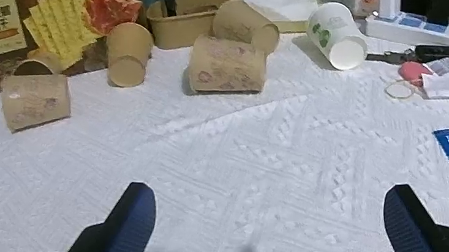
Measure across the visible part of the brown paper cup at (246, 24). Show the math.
Physical span ≈ 10.0 cm
Edges: (216, 14), (278, 35)
Span in pixels = √((278 − 216)² + (35 − 14)²) = 65 px
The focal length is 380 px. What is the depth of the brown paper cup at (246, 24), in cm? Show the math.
Depth = focal length × physical span ÷ span in pixels = 380 × 10.0 ÷ 65 = 58.5 cm
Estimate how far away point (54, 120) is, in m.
0.421
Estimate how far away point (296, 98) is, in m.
0.445
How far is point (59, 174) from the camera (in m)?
0.341
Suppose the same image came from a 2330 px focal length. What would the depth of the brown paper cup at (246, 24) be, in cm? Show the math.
Depth = focal length × physical span ÷ span in pixels = 2330 × 10.0 ÷ 65 = 358.5 cm
